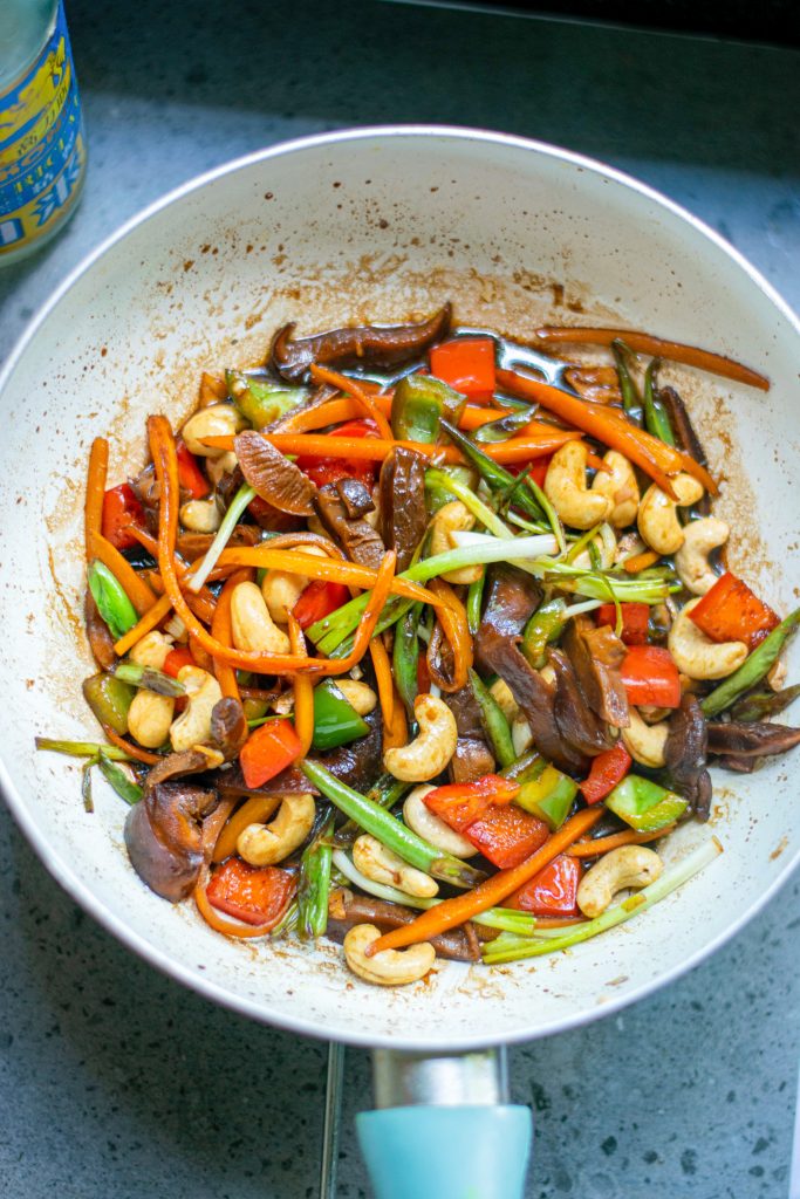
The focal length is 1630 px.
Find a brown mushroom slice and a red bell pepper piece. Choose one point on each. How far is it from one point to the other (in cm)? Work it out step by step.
Brown mushroom slice: at (515, 666), depth ≈ 51.7 cm
Red bell pepper piece: at (469, 800), depth ≈ 51.3 cm
Offset across the image ≈ 4.4 cm
Depth offset = 51.7 - 51.3 = 0.4 cm
Total distance = √(offset across the image² + depth offset²) = √(4.4² + 0.4²) = 4.4 cm
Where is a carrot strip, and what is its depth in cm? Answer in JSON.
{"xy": [382, 446], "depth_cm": 53.5}
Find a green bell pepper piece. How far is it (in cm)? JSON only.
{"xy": [644, 803], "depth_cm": 52.3}
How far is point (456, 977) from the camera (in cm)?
51.2
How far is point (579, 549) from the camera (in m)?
0.542
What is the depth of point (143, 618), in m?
0.533
